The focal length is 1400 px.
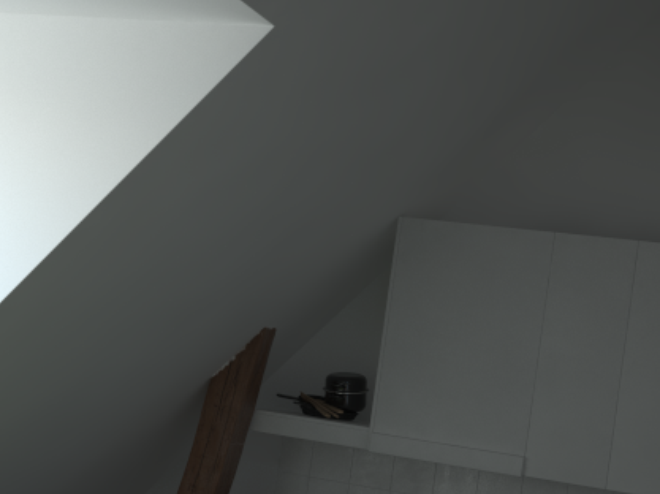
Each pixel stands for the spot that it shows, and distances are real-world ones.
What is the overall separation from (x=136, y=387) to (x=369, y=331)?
1302 mm

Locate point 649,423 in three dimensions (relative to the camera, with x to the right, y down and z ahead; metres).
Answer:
(1.13, 0.63, 5.07)

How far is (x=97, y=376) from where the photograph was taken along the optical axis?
4.57 m

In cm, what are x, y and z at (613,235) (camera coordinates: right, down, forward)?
(112, -4, 565)

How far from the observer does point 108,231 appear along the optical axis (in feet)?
12.3

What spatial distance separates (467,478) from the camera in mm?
5705

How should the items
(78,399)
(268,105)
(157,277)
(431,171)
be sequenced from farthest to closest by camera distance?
1. (431,171)
2. (78,399)
3. (157,277)
4. (268,105)

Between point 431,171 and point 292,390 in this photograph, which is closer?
point 431,171

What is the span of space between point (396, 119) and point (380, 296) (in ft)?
4.75

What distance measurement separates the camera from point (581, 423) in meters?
5.14

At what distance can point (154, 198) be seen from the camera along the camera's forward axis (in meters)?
3.80

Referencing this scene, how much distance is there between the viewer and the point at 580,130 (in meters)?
5.74

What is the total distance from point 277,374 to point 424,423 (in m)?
0.91

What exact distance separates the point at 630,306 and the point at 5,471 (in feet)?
7.53

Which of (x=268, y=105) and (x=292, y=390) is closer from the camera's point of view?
(x=268, y=105)

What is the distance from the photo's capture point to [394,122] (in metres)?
4.61

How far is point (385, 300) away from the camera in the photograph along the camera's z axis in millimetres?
5897

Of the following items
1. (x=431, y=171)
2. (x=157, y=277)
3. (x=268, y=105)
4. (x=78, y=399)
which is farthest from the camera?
(x=431, y=171)

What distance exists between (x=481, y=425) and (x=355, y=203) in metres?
0.98

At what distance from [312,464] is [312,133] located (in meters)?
2.12

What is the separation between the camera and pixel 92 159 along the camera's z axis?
3.61m

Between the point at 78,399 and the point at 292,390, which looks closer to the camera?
the point at 78,399

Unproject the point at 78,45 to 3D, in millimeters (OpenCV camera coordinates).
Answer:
(-660, -528, 3662)
